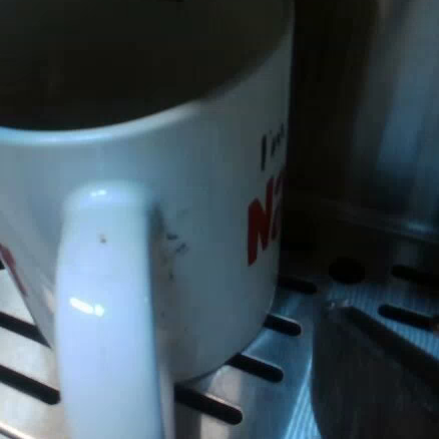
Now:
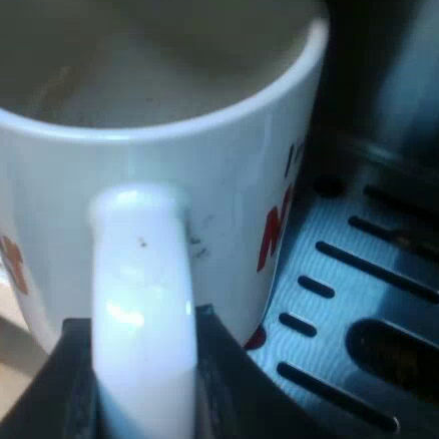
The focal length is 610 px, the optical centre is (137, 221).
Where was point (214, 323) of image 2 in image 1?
on the gripper
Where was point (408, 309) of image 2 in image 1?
out of view
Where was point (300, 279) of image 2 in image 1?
hidden
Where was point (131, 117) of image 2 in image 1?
hidden
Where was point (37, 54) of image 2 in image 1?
out of view
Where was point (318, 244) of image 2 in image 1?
hidden
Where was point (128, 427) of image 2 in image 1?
out of view
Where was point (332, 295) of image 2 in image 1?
hidden
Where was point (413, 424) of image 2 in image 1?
out of view
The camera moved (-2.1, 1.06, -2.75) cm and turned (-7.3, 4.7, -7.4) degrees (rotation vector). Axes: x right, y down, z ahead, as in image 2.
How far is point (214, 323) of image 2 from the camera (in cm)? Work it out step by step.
Match in image 1: it moves with the camera, so can't triangulate
Depth ≈ 9.9 cm
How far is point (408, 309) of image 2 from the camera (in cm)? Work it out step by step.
Match in image 1: out of view, so can't triangulate
Depth ≈ 19.5 cm
